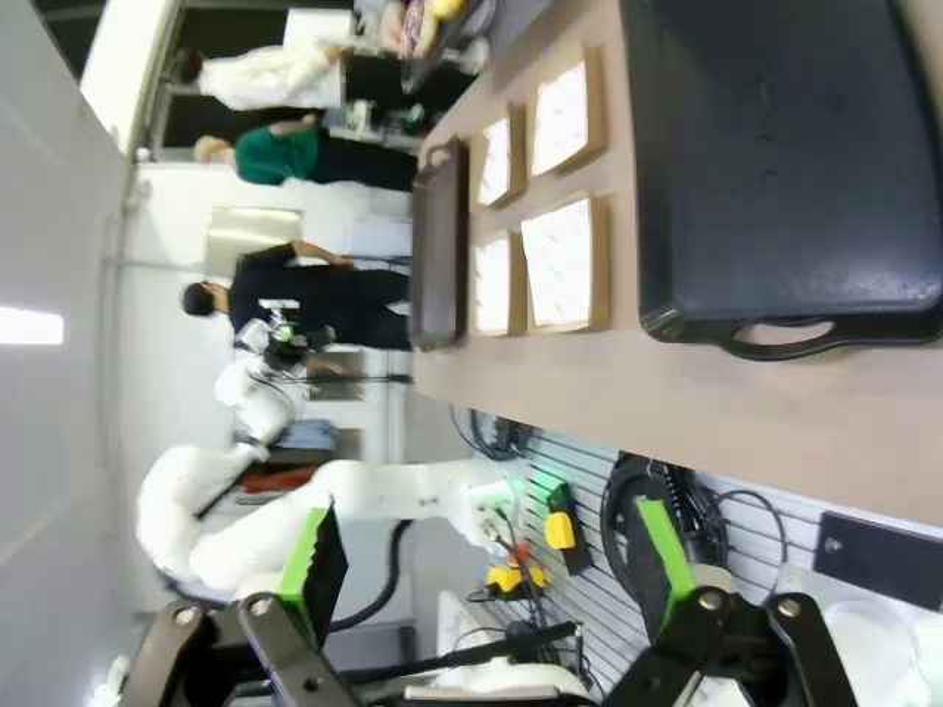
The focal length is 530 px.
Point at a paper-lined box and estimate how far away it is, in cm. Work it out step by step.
Pixel: (565, 239)
Edges: (564, 204), (570, 332)
Span in pixels = sqrt((570 - 564)**2 + (332 - 204)**2) = 128 px
Physical span ~ 14.7 cm
Depth = focal length * physical span / span in pixels = 530 * 14.7 / 128 = 60.9 cm
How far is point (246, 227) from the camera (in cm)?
392.8
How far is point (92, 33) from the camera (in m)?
2.79
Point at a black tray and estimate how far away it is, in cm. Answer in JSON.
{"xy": [439, 187], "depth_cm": 103.2}
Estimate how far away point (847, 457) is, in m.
0.29
